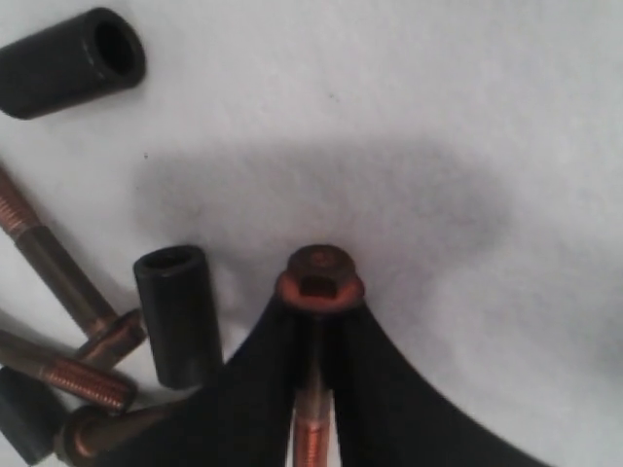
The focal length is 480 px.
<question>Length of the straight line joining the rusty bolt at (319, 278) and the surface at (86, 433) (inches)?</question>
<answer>approximately 3.9 in</answer>
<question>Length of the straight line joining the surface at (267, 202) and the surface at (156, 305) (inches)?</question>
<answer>approximately 1.3 in</answer>
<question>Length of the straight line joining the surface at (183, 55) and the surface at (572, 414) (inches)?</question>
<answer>approximately 4.4 in</answer>
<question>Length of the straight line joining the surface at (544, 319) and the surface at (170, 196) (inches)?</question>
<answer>approximately 3.4 in</answer>
